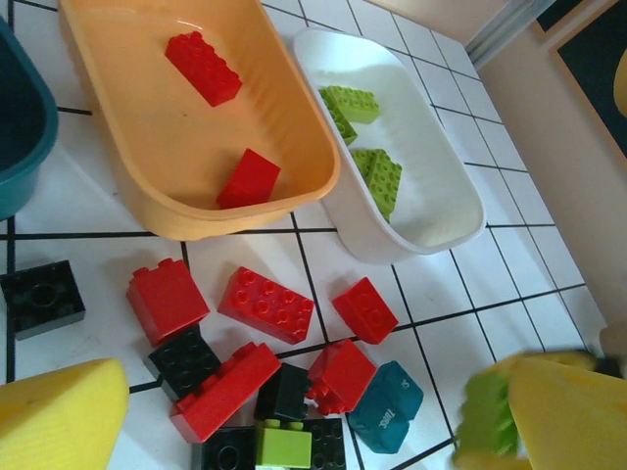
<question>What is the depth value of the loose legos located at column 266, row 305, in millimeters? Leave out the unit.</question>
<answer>268</answer>
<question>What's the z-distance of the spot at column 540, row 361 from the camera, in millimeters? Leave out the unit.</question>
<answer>87</answer>
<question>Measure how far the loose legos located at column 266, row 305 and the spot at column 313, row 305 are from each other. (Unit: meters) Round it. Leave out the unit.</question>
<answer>0.04</answer>
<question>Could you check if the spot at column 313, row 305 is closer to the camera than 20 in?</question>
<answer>yep</answer>
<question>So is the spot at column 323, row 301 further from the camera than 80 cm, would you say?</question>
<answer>nope</answer>
